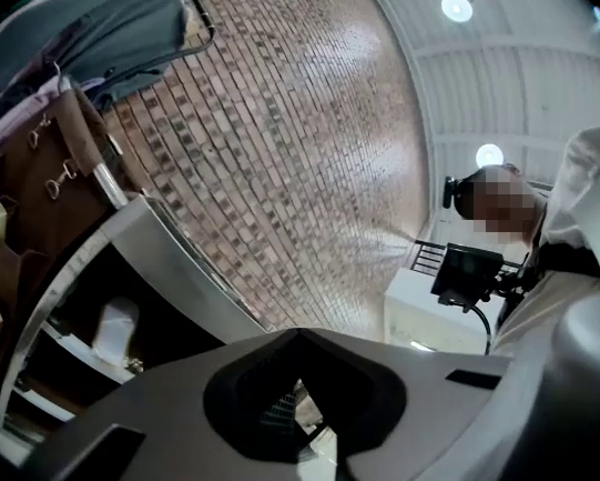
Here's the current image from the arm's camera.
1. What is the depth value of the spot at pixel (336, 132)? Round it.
42 in
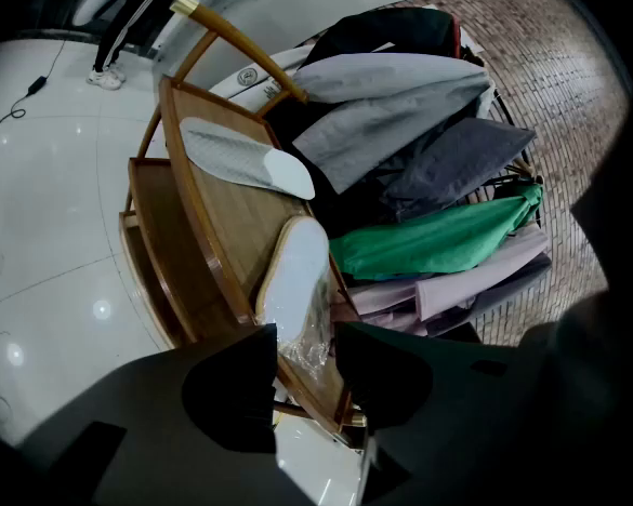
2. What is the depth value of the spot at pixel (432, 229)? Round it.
14 in
